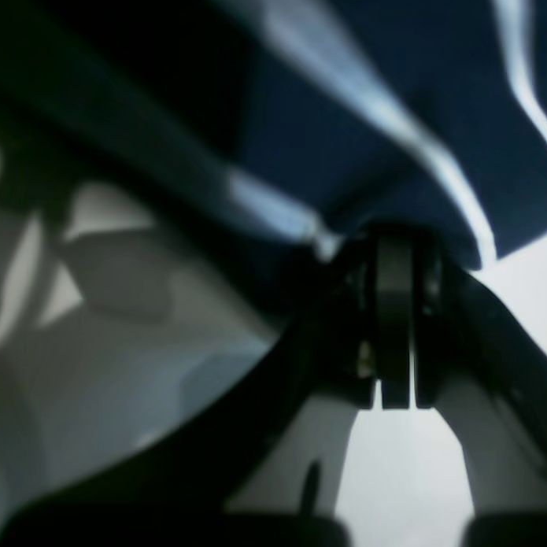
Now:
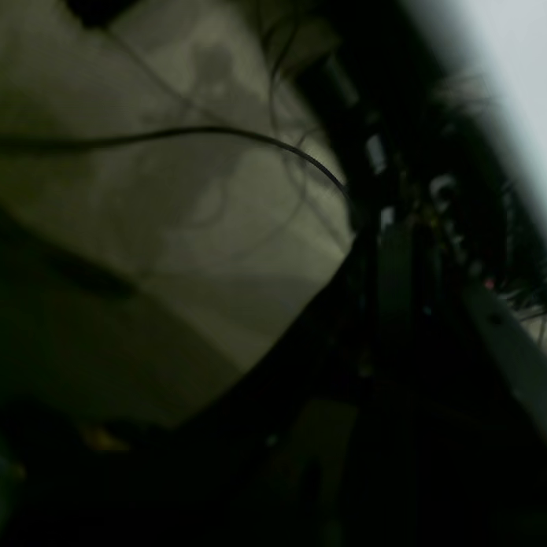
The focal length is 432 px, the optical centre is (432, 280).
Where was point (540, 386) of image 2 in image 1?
on the gripper
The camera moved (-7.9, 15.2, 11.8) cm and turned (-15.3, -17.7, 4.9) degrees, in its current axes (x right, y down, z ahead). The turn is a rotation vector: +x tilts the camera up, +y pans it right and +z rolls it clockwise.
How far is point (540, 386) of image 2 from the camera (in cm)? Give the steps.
In image 1: it moves with the camera, so can't triangulate
Depth by eye ≈ 6.7 cm
